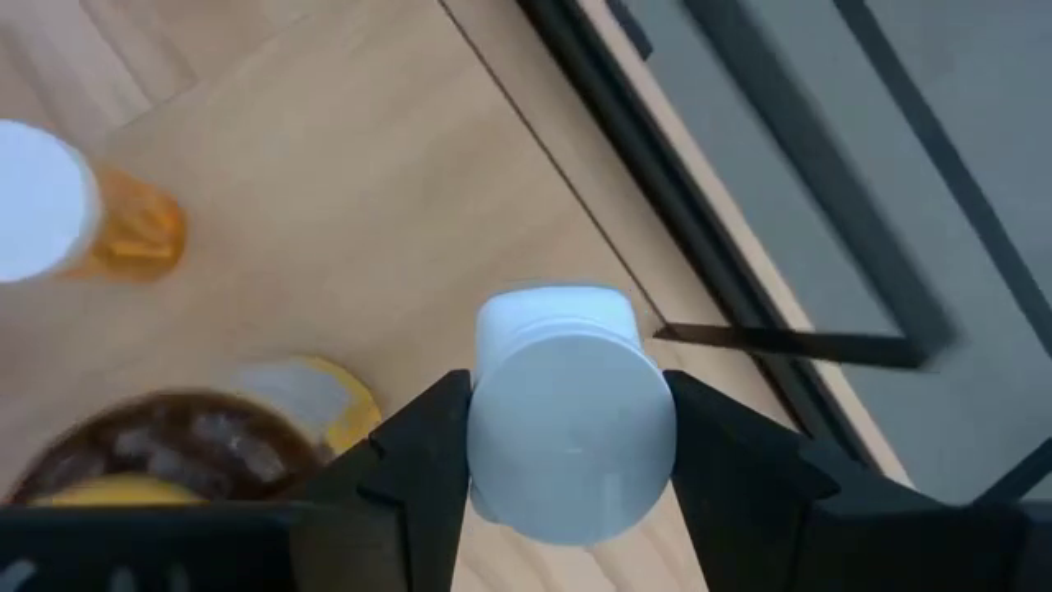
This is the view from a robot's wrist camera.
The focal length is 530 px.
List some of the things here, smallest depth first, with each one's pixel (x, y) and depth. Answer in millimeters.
1. brown bowl: [211, 444]; 108 mm
2. black metal frame: [921, 305]; 115 mm
3. yellow and white container: [63, 212]; 148 mm
4. yellow and white container: [332, 408]; 179 mm

